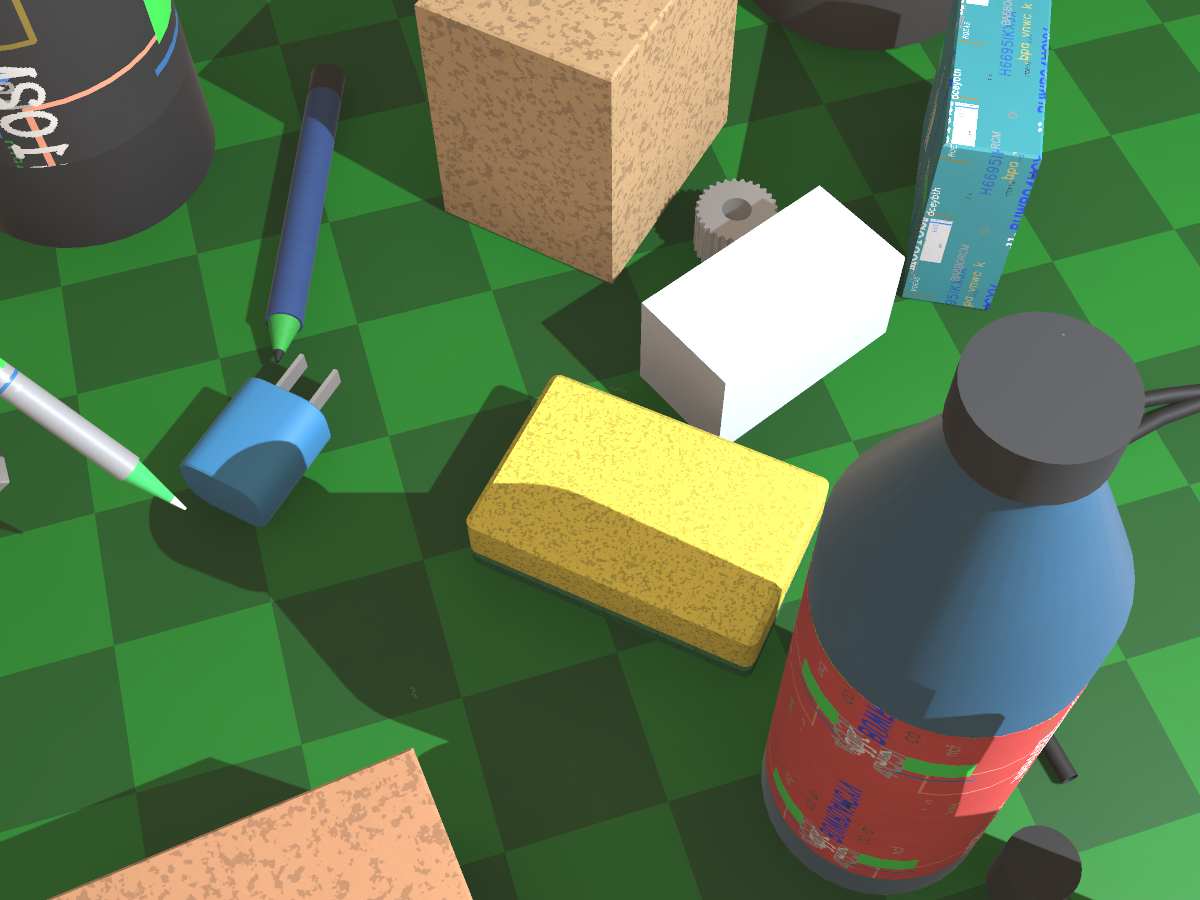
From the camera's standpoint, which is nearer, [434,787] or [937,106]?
[434,787]

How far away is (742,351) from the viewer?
0.43 m

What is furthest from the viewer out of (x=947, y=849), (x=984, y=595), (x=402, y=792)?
(x=947, y=849)

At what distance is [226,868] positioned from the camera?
1.053ft

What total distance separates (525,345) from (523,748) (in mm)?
138

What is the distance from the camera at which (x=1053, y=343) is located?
24.1 cm

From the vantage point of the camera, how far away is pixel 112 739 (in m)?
0.41

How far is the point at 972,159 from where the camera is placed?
0.43 m

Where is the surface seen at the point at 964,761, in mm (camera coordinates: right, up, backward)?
(74, -63, -297)

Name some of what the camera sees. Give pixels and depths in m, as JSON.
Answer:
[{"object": "marker", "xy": [304, 208], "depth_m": 0.495}, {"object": "sponge", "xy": [648, 523], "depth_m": 0.415}]

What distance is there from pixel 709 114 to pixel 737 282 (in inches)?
3.65

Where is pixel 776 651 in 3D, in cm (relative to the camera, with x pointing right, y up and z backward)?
(5.1, -5.8, -42.1)

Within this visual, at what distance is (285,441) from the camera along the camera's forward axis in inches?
17.11

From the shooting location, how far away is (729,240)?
1.574 ft

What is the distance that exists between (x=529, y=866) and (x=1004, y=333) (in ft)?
0.70

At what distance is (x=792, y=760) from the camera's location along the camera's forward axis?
35.0 centimetres

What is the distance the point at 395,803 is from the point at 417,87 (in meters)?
0.30

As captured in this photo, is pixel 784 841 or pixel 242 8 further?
pixel 242 8
